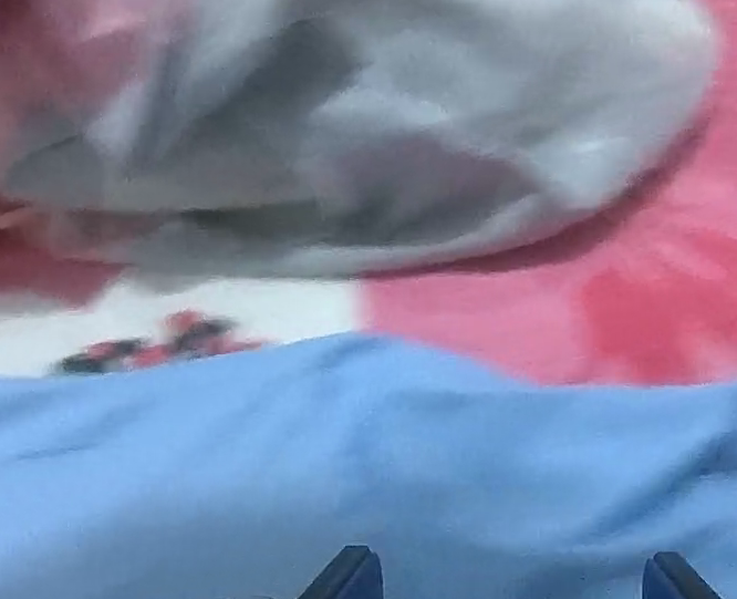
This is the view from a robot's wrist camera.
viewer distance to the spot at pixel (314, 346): 0.25 m
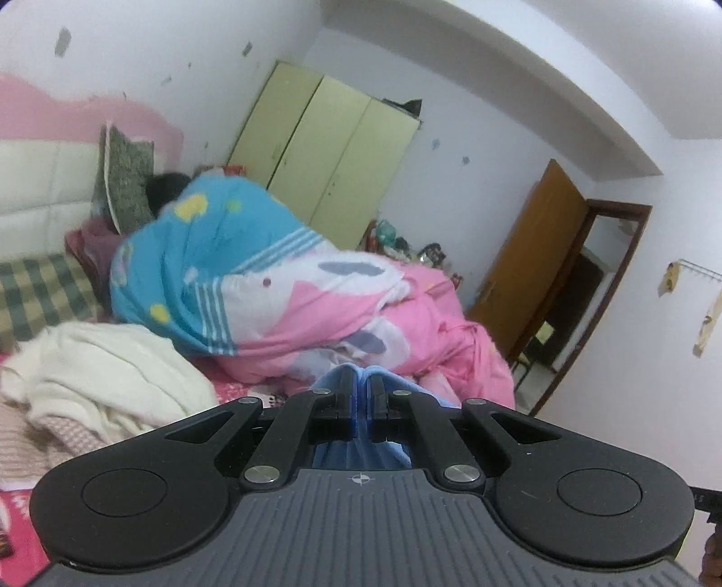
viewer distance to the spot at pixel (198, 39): 0.98 m
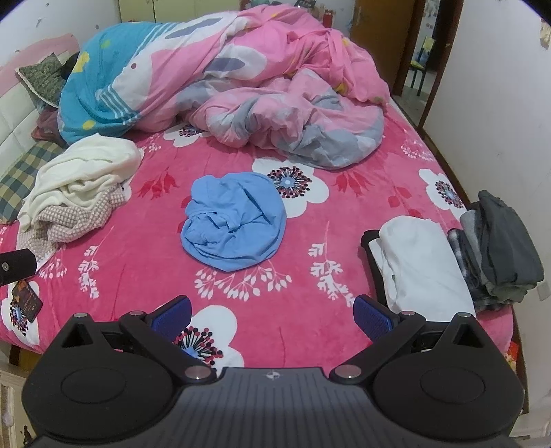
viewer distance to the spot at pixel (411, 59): 1.75 m
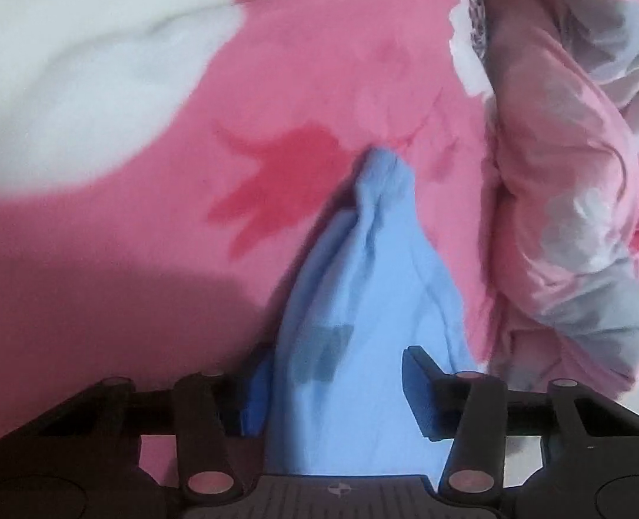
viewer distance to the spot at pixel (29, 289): 0.08 m
